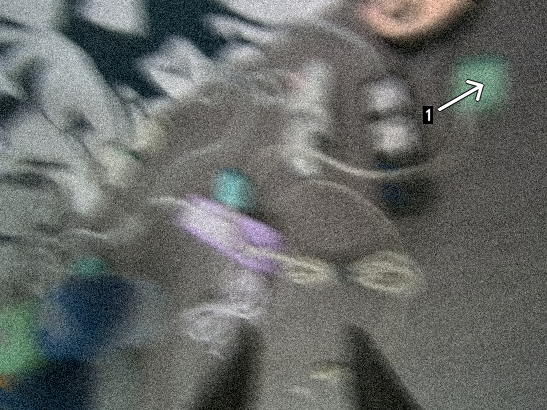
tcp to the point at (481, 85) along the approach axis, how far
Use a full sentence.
The approach depth from the fingertips to the point at (481, 85) is about 19.5 cm.
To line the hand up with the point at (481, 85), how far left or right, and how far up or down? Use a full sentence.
To center the point at (481, 85) on the tool axis, the gripper moves 17.3 cm right and 8.7 cm up.
